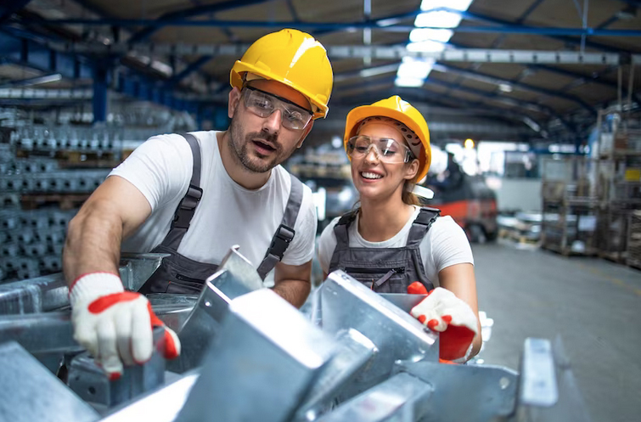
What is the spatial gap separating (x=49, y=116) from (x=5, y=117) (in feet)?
24.8

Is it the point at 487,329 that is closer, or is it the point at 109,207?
the point at 109,207

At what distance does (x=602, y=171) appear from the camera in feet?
33.7

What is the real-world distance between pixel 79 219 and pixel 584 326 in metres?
5.91

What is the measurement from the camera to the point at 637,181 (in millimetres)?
9312

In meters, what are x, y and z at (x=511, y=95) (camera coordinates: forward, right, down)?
(17.09, 6.87, -4.16)

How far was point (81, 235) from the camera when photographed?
4.48 feet

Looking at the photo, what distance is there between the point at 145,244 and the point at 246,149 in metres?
0.60

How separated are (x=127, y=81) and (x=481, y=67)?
9625 millimetres

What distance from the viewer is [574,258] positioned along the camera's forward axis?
10.6 meters

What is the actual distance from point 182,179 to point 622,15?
30.1 feet

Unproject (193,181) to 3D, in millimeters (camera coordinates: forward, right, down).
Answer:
(1984, -532, -124)

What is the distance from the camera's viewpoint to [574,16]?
895 cm

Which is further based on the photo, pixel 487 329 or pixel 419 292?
pixel 487 329

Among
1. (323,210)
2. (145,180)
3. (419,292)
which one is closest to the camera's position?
(419,292)

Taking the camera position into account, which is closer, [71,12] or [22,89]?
[71,12]

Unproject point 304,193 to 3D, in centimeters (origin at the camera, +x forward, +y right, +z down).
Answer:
(235, -8, -9)

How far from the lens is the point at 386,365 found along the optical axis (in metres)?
0.97

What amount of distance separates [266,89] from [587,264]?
9.83 m

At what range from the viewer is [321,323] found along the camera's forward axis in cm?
112

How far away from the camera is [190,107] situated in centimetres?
1416

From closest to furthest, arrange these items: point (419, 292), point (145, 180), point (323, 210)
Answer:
point (419, 292) → point (145, 180) → point (323, 210)

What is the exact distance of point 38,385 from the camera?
71cm
